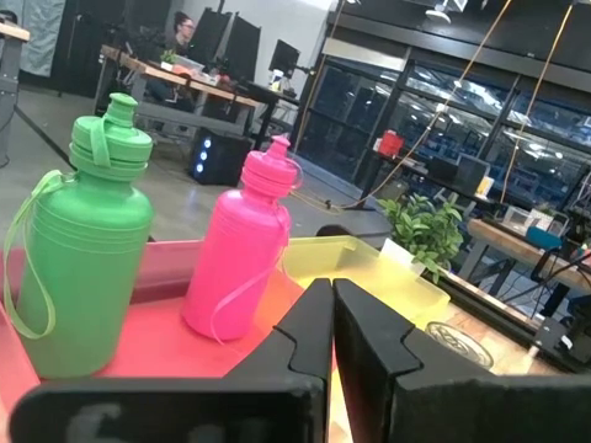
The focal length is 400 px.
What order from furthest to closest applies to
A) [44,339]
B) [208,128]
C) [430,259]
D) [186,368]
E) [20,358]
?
[208,128] > [430,259] > [186,368] > [44,339] > [20,358]

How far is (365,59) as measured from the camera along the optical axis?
16.981 ft

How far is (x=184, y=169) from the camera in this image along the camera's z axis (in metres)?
3.982

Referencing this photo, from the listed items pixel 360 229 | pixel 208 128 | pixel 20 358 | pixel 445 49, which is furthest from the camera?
pixel 445 49

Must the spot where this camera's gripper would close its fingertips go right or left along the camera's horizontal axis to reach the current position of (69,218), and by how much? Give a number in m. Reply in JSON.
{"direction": "left", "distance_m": 0.144}

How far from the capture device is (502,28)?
14.077ft

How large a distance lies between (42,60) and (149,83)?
1293 millimetres

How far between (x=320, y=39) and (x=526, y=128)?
278.9cm

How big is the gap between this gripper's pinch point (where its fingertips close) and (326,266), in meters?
0.532

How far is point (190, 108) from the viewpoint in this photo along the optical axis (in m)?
3.640

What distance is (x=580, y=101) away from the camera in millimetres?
3885

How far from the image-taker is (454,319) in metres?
0.679

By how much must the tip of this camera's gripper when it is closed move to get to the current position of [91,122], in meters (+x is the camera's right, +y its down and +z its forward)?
(-0.130, -0.078, 0.122)

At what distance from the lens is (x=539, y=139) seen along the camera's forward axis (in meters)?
4.103

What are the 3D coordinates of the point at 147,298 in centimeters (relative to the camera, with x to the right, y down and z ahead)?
(-15.0, 7.8, 40.3)

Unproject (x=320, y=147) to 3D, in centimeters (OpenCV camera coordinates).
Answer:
(35.1, -103.5, 556.1)

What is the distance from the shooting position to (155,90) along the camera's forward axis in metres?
3.511

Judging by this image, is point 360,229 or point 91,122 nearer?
point 91,122

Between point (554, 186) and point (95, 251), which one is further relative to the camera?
point (554, 186)

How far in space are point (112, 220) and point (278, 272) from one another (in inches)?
8.19

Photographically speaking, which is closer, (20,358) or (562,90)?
(20,358)

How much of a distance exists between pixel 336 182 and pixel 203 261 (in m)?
5.050

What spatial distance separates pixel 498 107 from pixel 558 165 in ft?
2.871

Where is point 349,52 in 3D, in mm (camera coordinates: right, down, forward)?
(714, -2258, 5313)

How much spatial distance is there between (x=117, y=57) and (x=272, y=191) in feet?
11.647

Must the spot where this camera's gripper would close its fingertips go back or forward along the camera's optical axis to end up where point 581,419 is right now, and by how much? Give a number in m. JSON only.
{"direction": "back", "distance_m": 0.074}

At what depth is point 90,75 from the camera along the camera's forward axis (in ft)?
12.920
